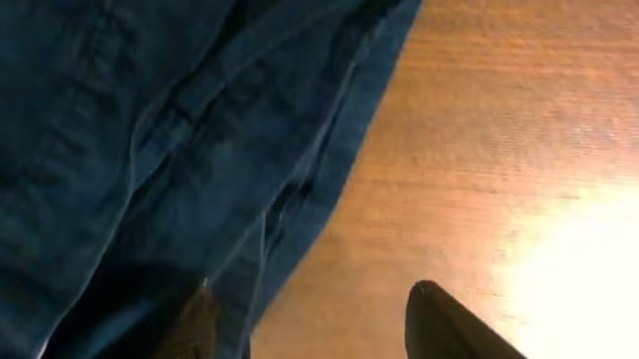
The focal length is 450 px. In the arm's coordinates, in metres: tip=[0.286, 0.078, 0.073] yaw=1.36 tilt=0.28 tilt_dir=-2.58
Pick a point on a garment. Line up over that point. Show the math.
Garment: pixel (136, 39)
Going straight down, the gripper lands at: (352, 178)
Error right in the image ≈ -0.085 m
Error up in the image ≈ 0.052 m
Image right, in the arm's axes = (cos(yaw), sin(yaw)) = (cos(1.36), sin(1.36)) = (0.209, 0.978)
Image up, in the arm's axes = (-sin(yaw), cos(yaw)) = (-0.978, 0.209)
Move = error right · image right + error up · image up = -0.085 · (0.209, 0.978) + 0.052 · (-0.978, 0.209) = (-0.069, -0.072) m
Target = tip + move = (0.286, 0.078) + (-0.069, -0.072) = (0.217, 0.006) m
Length of the move = √((-0.069)² + (-0.072)²) = 0.100 m
Already lined up (within 0.02 m)? 0.100 ≥ 0.02, so no
